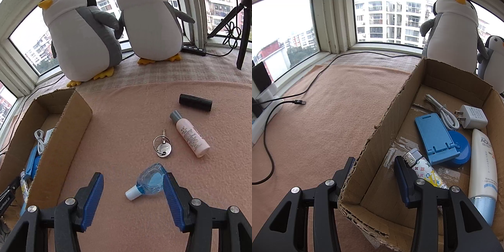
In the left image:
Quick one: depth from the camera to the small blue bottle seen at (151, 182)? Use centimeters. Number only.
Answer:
14.8
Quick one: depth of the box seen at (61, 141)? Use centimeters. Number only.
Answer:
18.1
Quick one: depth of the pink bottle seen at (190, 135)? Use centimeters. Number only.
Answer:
15.5
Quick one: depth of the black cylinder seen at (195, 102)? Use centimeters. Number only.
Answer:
18.2
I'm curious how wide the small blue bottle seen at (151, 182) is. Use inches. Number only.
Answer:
1.1
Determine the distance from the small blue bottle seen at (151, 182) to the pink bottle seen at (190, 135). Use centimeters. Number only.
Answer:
7.3
